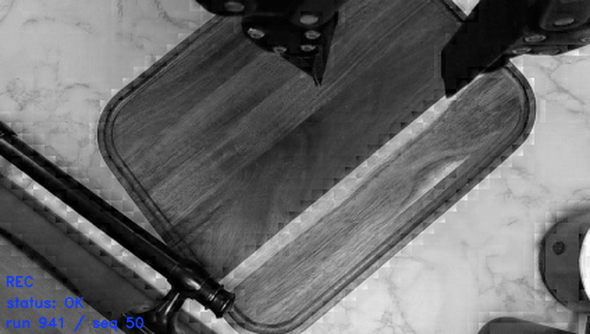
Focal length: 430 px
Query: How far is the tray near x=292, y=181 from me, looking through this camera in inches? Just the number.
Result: 17.3
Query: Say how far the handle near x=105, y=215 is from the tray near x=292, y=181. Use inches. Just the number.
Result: 6.9
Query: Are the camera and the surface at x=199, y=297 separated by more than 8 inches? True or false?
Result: True
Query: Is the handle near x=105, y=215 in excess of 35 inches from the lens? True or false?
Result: False
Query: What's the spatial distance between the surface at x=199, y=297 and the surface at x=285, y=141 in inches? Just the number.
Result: 6.9
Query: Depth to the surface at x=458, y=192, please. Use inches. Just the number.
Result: 17.3
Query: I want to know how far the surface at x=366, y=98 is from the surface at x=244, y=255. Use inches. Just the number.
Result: 8.1
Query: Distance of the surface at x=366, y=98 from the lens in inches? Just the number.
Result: 17.8
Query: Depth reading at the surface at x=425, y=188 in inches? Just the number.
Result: 17.2
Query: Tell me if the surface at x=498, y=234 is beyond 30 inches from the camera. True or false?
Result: False
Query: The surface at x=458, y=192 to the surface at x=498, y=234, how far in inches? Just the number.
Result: 2.3
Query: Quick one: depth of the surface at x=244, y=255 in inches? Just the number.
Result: 16.8
